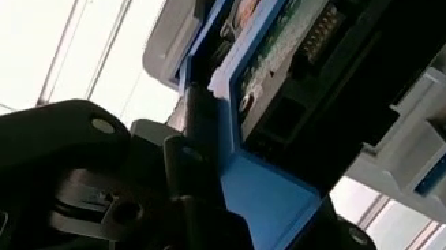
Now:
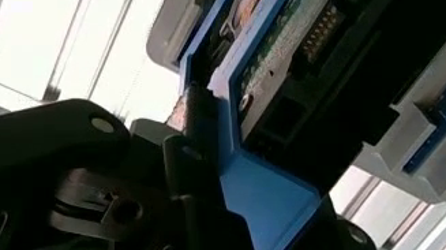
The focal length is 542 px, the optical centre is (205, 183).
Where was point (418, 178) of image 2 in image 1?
[430, 198]
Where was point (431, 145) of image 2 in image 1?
out of view
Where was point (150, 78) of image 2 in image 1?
[147, 92]
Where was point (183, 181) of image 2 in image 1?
on the gripper
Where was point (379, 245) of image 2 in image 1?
out of view
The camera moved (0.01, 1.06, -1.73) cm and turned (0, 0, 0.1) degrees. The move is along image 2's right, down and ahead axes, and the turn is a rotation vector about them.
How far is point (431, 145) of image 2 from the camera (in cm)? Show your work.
Same point in image 1: out of view, so can't triangulate
Depth ≈ 28.7 cm
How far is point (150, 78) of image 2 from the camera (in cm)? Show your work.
Same point in image 1: (147, 92)
Lens distortion: small
Corrected for the turn = (147, 92) rotated by (0, 0, -0.1) degrees = (147, 92)
Disparity in y = 92 - 78 = 14 px
Pixels from centre = 92 - 183 = -91 px
Depth = (focal length * move down - pixels from centre * move ahead) / disparity = (542 * 1.06 - (-91) * (-1.73)) / 14 = (574.52 - 157.43) / 14 = 417.09 / 14 = 29.8 cm
